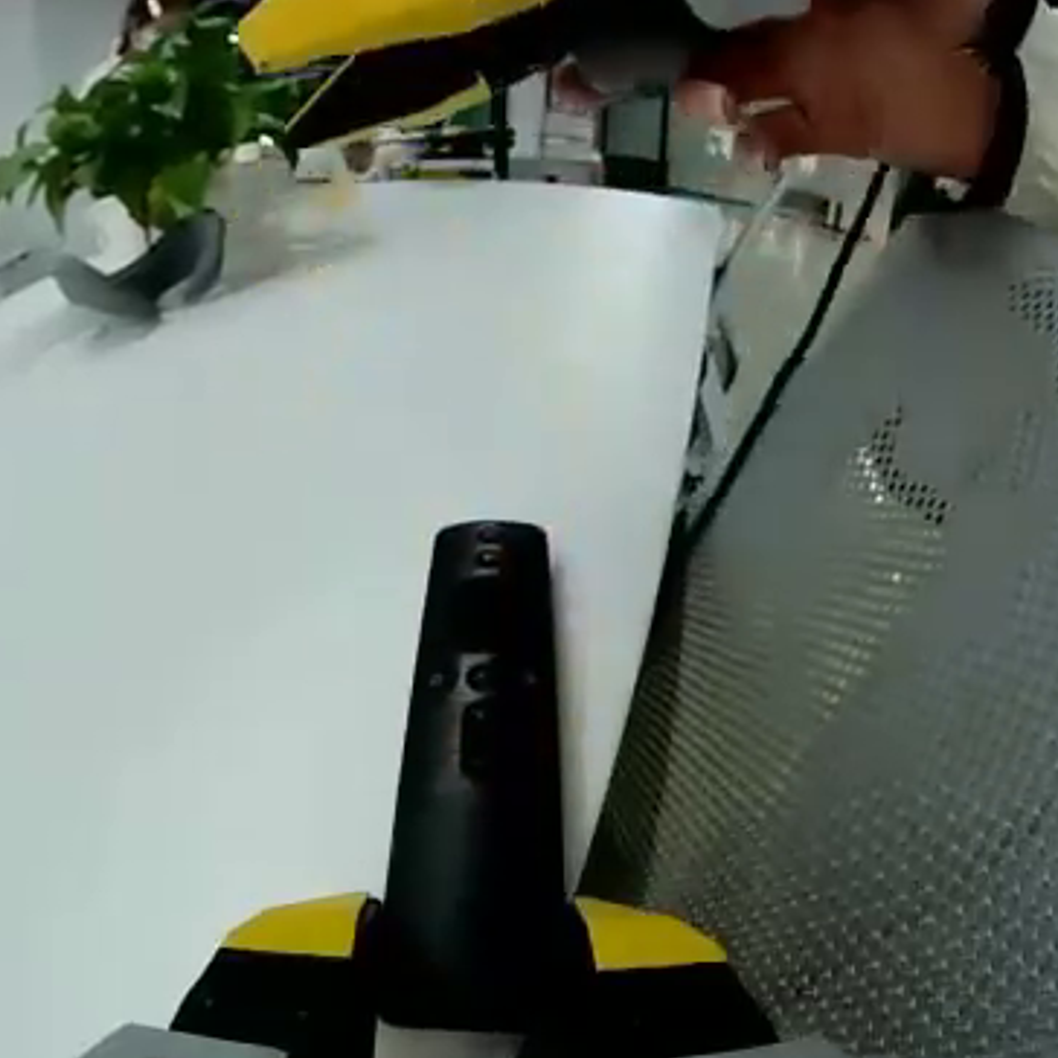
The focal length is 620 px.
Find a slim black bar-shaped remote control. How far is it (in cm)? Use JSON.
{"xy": [469, 928], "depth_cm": 10.0}
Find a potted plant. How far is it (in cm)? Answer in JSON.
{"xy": [146, 138], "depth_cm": 39.1}
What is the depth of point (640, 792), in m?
0.156
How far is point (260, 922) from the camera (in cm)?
8.7
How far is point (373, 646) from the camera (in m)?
0.183
